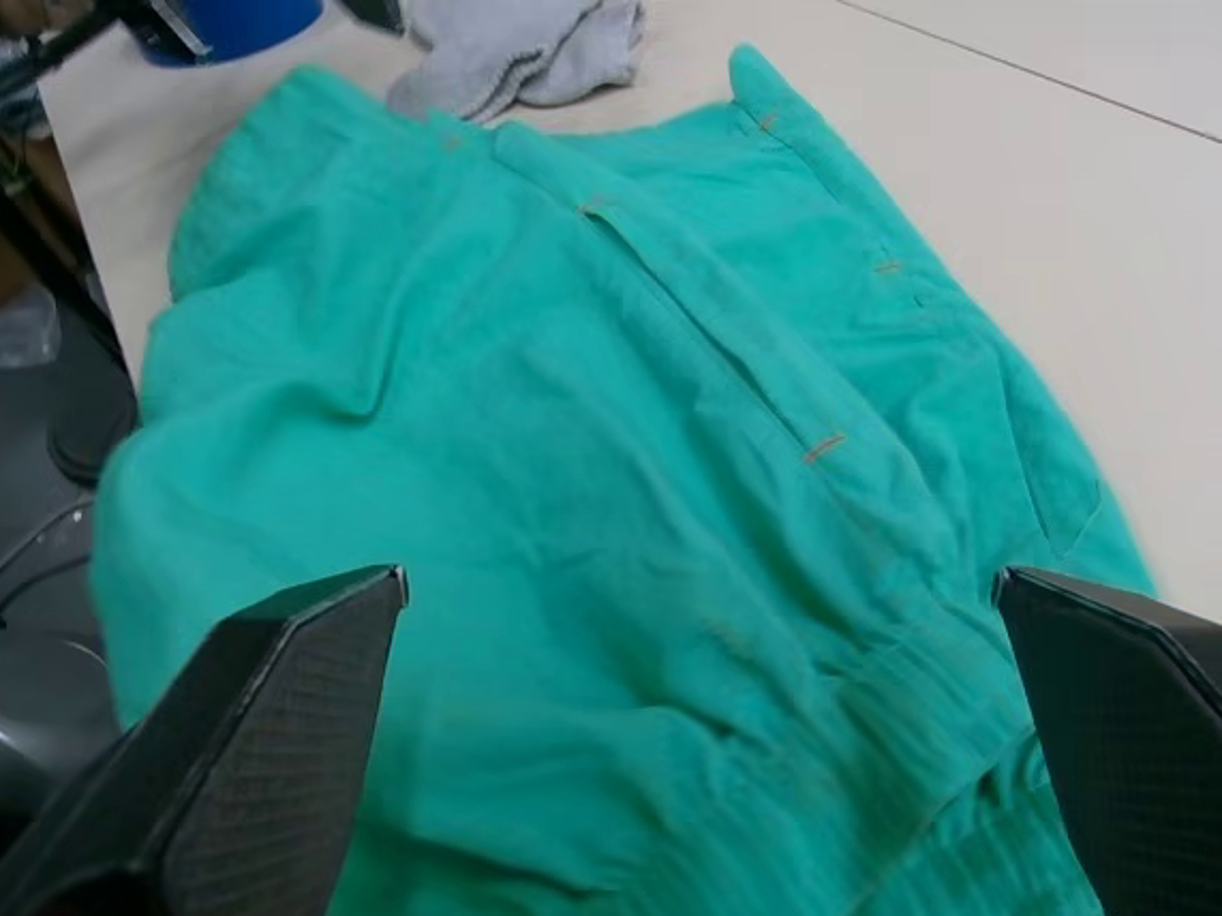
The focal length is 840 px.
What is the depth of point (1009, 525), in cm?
19.0
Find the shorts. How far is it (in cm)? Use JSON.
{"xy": [613, 538], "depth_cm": 19.4}
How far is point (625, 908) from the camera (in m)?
0.138
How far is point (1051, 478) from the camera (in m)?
0.199
